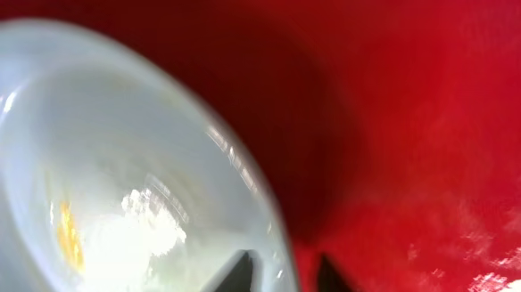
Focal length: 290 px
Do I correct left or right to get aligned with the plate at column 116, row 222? Left.
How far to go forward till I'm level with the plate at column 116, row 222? 1.3in.
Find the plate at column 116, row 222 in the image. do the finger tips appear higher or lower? Lower.
